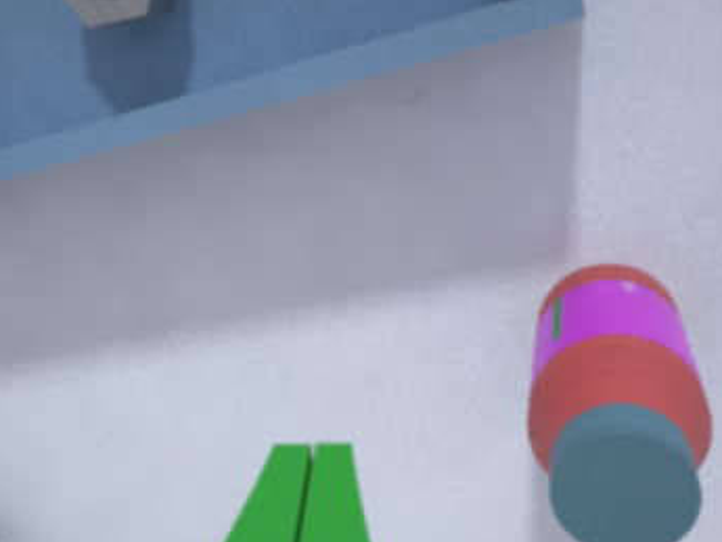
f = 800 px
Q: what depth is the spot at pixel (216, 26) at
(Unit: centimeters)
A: That's 24.1 centimeters.
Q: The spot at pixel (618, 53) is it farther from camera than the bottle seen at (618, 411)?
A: Yes
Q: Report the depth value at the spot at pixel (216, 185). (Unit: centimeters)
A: 26.0 centimeters from the camera.
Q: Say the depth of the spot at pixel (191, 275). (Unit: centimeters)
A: Roughly 27.4 centimeters from the viewpoint.
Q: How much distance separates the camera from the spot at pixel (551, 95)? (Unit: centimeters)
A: It's about 22.7 centimeters away.
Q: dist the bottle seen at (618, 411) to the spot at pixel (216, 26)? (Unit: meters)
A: 0.158 meters or so.
